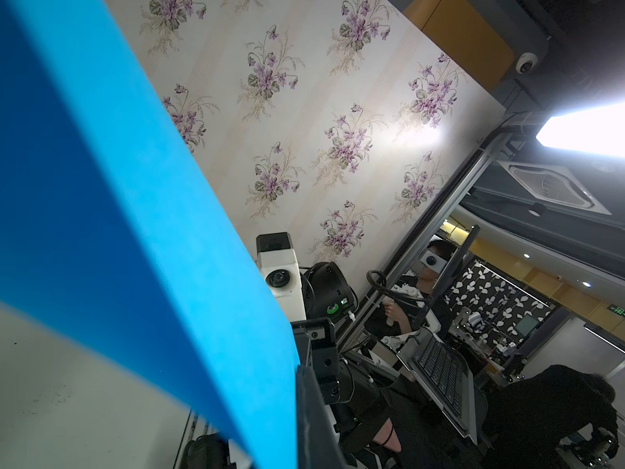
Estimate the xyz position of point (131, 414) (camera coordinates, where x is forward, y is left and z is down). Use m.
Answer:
(0.524, 0.372, 0.345)

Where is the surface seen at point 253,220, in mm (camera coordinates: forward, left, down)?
(658, 151, -33)

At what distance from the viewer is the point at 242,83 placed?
0.562 m

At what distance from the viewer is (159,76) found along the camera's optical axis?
53.6 centimetres

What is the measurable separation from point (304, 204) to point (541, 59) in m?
2.259

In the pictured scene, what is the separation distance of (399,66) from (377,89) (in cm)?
6.1

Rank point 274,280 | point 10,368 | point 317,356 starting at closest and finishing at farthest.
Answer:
1. point 274,280
2. point 317,356
3. point 10,368

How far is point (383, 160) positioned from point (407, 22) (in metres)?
0.268

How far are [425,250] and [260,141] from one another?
49.0cm

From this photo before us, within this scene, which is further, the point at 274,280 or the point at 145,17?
the point at 145,17

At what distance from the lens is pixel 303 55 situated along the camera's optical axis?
0.562 meters

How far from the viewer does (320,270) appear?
0.334 metres

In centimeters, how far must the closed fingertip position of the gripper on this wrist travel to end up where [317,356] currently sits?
16.9

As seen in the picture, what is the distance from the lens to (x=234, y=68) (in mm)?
552

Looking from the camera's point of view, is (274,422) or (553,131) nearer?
(274,422)

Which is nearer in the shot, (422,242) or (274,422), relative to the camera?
(274,422)

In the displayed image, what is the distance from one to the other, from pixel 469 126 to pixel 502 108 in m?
0.078

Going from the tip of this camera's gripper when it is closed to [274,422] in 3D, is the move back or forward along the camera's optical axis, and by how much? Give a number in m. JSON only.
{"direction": "back", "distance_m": 0.028}

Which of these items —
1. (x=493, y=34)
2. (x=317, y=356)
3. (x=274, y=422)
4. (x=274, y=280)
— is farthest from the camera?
(x=493, y=34)

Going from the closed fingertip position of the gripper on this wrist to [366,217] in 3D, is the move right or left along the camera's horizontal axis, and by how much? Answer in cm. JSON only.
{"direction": "right", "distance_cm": 14.3}

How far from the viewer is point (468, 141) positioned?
65.3 centimetres

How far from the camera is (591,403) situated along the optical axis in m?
1.513

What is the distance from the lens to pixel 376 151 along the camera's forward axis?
641mm

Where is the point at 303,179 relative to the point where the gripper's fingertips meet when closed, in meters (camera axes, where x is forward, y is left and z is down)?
(0.546, 0.020, -0.174)

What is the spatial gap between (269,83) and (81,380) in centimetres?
70.0

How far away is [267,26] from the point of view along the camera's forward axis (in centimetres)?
53.7

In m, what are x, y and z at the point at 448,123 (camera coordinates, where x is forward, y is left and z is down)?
(0.636, -0.318, -0.246)
